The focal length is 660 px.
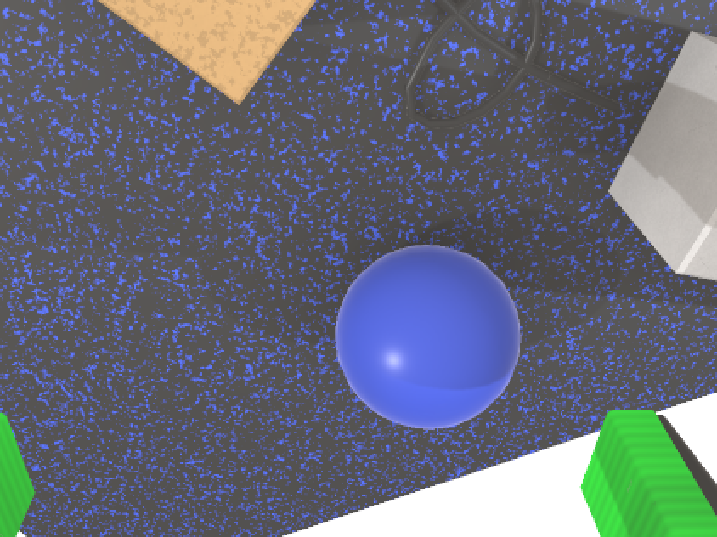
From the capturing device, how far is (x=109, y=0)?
0.393 ft

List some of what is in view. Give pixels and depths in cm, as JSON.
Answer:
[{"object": "ball", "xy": [427, 337], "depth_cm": 17.9}]

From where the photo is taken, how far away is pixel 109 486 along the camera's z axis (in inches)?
10.92

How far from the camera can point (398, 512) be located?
303 millimetres

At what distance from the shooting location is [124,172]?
0.201 metres

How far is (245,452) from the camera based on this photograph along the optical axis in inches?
10.68

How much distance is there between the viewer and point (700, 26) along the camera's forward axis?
0.190 meters

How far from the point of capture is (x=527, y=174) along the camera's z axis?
0.692 feet

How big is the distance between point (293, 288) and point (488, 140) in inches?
3.16

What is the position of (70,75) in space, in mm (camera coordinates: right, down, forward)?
(-80, -53, 185)

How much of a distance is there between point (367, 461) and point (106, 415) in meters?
0.109

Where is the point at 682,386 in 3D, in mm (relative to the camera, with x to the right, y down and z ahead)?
(129, 47, 266)

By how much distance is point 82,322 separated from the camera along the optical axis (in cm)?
23.0

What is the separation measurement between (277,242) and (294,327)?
3.6 cm
